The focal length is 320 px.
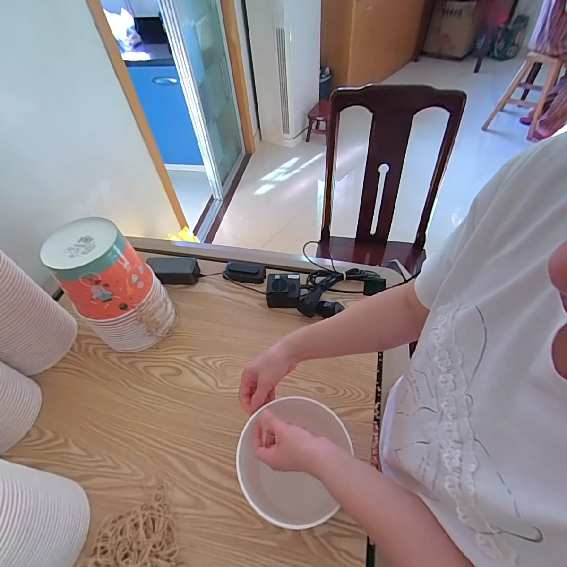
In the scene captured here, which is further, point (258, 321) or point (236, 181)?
point (236, 181)

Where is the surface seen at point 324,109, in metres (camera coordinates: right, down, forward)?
(0.331, -1.390, 2.597)

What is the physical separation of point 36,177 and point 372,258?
4.767 ft

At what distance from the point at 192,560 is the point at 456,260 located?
1.857 feet

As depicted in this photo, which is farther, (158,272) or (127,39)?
(127,39)

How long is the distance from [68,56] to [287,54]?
171.5cm

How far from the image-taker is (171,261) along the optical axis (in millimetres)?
835

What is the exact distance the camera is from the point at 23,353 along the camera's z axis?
64.6 cm

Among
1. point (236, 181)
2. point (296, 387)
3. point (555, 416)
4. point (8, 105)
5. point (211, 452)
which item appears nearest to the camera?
point (555, 416)

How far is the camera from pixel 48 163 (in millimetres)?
1332

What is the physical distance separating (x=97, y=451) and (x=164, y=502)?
16.6 cm

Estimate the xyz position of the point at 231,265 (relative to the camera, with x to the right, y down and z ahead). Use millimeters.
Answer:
(-133, -45, 829)

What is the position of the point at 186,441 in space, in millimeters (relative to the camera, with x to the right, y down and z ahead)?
(-179, 292, 599)

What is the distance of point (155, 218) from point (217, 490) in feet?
4.614

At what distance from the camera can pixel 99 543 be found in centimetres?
48.6

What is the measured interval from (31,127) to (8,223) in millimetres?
443

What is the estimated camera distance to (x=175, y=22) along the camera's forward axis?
5.726ft

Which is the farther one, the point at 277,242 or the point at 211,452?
the point at 277,242

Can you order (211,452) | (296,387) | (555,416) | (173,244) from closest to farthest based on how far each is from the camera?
(555,416), (211,452), (296,387), (173,244)

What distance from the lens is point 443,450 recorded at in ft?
1.014

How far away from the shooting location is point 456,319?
32.8 centimetres

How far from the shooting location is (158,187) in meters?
1.549

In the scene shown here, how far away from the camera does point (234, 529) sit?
1.687 feet
